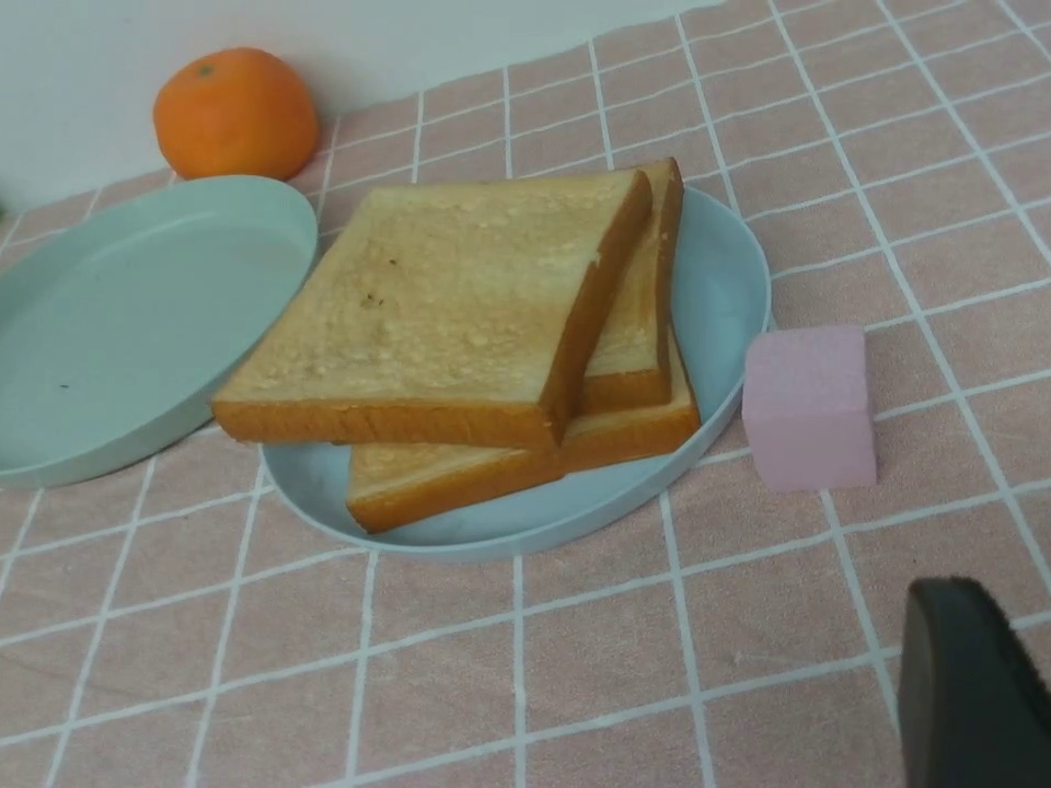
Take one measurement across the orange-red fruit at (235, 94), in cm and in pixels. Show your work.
Physical span ≈ 6.4 cm
Edges: (235, 172), (236, 48)
Span in pixels = √((236 - 235)² + (172 - 48)²) = 124 px
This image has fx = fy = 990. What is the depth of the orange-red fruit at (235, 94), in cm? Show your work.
Depth = focal length × physical span / span in pixels = 990 × 6.4 / 124 = 51.1 cm
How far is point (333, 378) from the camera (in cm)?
30.6
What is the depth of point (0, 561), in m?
0.365
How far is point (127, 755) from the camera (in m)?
0.292
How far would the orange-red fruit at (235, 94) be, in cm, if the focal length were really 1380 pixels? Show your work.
Depth = focal length × physical span / span in pixels = 1380 × 6.4 / 124 = 71.2 cm
